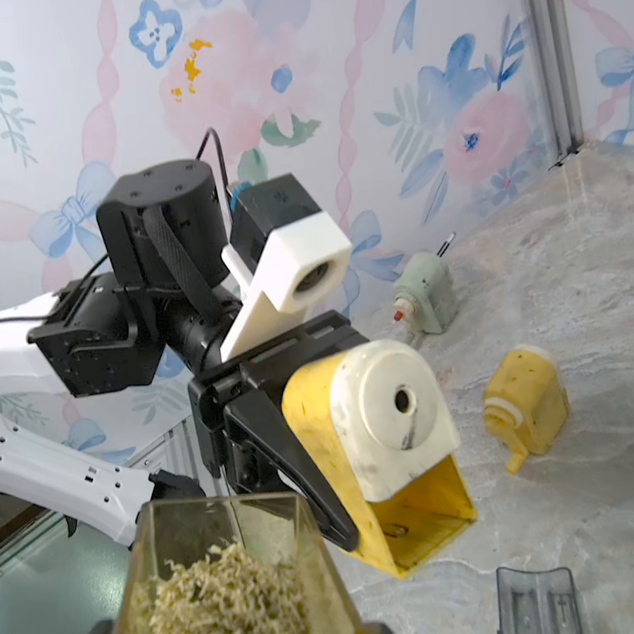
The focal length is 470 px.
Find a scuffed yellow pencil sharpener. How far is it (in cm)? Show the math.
Pixel: (523, 392)
Edge pixels: (503, 361), (548, 450)
Size in pixels = √((548 - 503)² + (450 - 361)²) = 100 px
Real size ≈ 9.5 cm
Distance = focal length · real size / size in pixels = 470 · 9.5 / 100 = 44.6 cm
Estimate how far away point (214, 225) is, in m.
0.286
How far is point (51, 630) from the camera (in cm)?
68.8
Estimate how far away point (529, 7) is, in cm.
66.1
